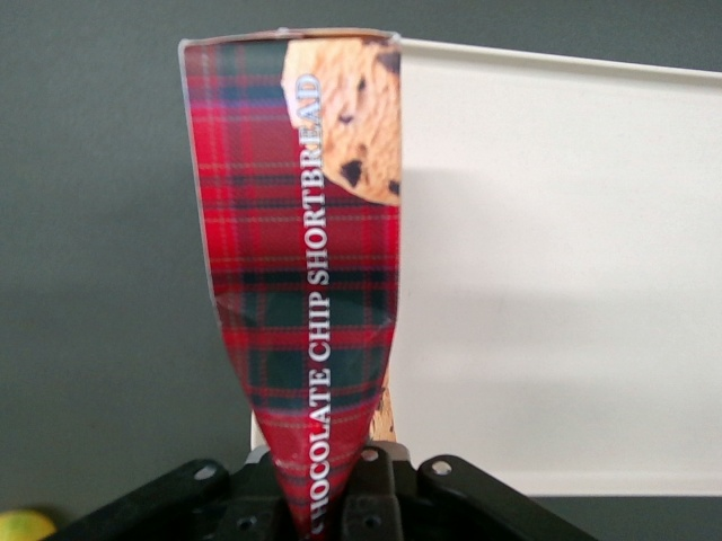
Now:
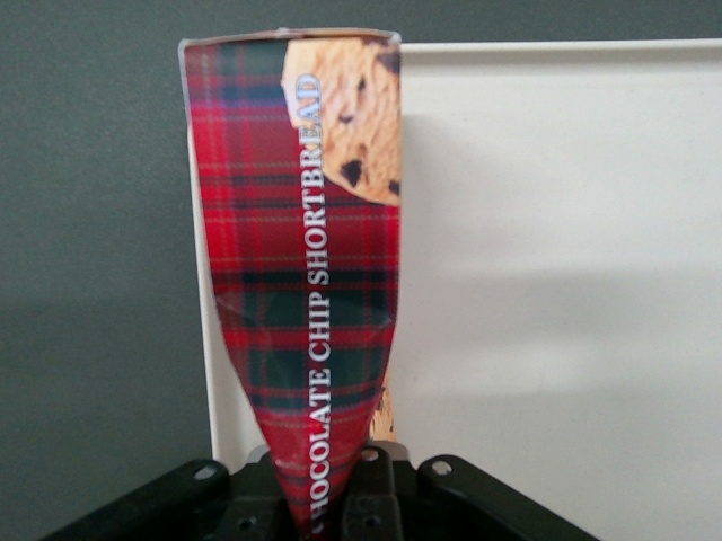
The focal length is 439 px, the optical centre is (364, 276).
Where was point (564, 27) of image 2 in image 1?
[541, 43]
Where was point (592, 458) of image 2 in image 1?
[534, 365]
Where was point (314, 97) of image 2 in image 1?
moved
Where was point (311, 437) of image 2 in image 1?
moved
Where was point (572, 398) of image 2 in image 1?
[523, 319]
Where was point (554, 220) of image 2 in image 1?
[522, 184]
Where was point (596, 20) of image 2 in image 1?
[564, 41]
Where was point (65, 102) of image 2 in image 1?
[163, 53]
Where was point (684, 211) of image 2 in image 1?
[613, 187]
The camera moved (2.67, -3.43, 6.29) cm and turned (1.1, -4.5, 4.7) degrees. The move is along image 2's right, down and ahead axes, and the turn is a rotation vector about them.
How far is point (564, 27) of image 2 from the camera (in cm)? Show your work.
Same point in image 1: (541, 43)
Lens distortion: small
With the camera's turn undone = (541, 43) rotated by (-1.1, 4.5, -4.7) degrees = (560, 31)
Shift in x = 560 - 564 = -4 px, too small to triangulate
Estimated depth: about 18.5 cm
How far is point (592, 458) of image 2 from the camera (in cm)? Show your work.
Same point in image 1: (534, 365)
Lens distortion: small
With the camera's turn undone = (534, 365) rotated by (-1.1, 4.5, -4.7) degrees = (583, 361)
Shift in y = 361 - 458 = -97 px
Pixels from centre = 361 - 276 = 85 px
Depth = (focal length * move down - pixels from centre * move ahead) / shift = (439 * (-3.43) - 85 * 6.29) / (-97) = (-1505.77 - 534.65) / (-97) = -2040.42 / (-97) = 21.0 cm
